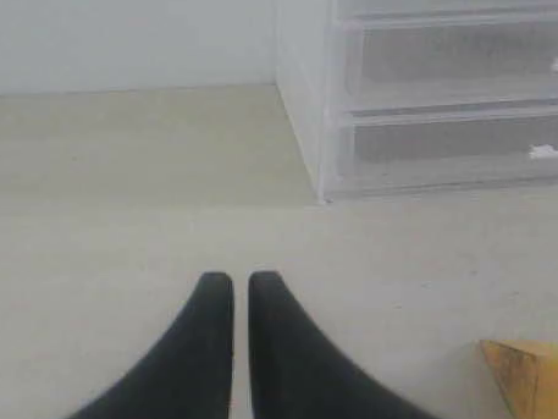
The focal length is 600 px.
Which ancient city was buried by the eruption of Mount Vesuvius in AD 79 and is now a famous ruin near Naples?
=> Pompeii
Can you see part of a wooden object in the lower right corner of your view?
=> Yes, part of a wooden object is visible in the lower right corner.
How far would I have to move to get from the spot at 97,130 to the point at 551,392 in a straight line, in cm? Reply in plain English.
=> A straight line from the spot at 97,130 to the point at 551,392 would be 45.9 centimetres long.
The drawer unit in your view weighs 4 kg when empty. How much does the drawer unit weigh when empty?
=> The drawer unit weighs 4 kg when empty.
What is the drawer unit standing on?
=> The drawer unit is standing on a pale, flat surface.
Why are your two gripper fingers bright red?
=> My two gripper fingers are not bright red; they are dark, almost black.
